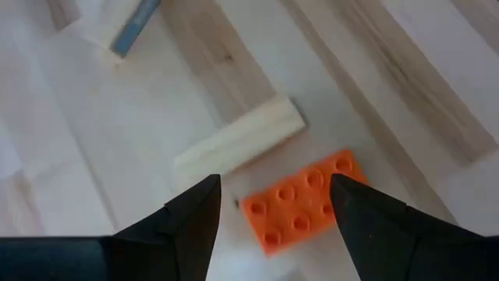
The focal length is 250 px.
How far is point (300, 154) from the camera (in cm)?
15.5
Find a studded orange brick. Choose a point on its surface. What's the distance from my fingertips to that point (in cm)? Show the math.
Where the fingertips would meet: at (275, 186), depth: about 11.0 cm
Studded orange brick: at (288, 211), depth: about 13.1 cm
Ahead = object depth - fingertip depth = 13.1 - 11.0 = 2.1 cm
Right of the fingertips: about 0.9 cm
Down from the fingertips: about 1.6 cm
Straight-line distance = sqrt(ahead^2 + right^2 + down^2) = sqrt(2.1^2 + 0.9^2 + 1.6^2) = 2.8 cm
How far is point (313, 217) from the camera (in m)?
0.13
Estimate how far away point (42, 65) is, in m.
0.19
